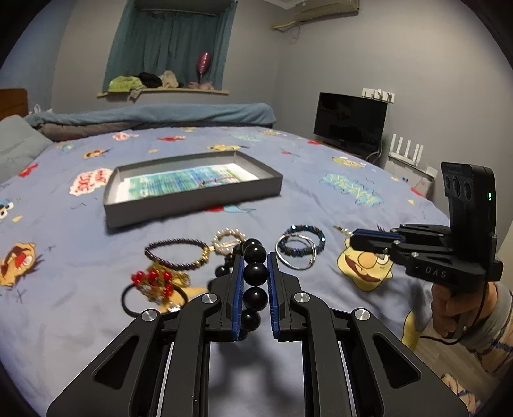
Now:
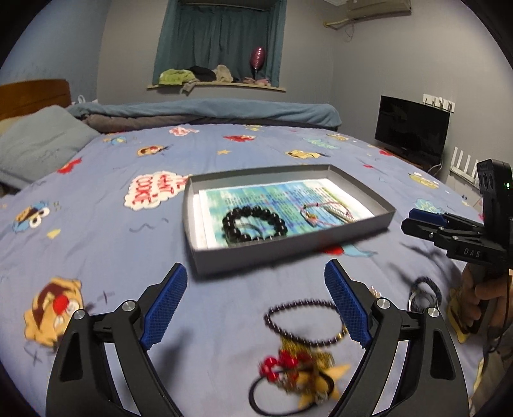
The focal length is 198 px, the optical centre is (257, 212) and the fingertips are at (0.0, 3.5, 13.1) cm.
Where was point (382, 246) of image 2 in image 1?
[265, 205]
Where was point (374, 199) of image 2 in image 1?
[266, 171]
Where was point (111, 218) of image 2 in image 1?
[58, 202]
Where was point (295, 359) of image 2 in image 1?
[158, 276]
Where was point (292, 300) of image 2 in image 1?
[167, 239]
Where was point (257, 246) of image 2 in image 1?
[146, 202]
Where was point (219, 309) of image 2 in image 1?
[118, 247]
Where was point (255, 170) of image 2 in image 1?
[169, 159]
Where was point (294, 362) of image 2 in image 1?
[157, 277]
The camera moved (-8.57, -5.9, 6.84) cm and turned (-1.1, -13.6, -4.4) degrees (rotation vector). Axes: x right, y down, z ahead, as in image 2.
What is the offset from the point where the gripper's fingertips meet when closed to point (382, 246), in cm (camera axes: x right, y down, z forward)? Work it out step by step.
Match in image 1: (265, 205)
Lens distortion: too large to triangulate
Estimated depth: about 23.1 cm
Right of the camera: about 17.3 cm
Down from the camera: about 4.7 cm
Offset = (right, down, depth) - fingertips = (17.3, 4.7, 23.1) - (0.0, 3.5, 13.1) = (17.3, 1.2, 10.0) cm
Would closing now pinch that exact spot? no
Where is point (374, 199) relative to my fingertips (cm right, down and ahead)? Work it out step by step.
Match in image 1: (266, 171)
Lens distortion: too large to triangulate
Estimated depth: about 29.6 cm
Right of the camera: about 20.2 cm
Down from the camera: about -2.3 cm
Offset = (right, down, depth) - fingertips = (20.2, -2.3, 29.6) - (0.0, 3.5, 13.1) = (20.2, -5.8, 16.5) cm
Would closing now pinch that exact spot? no
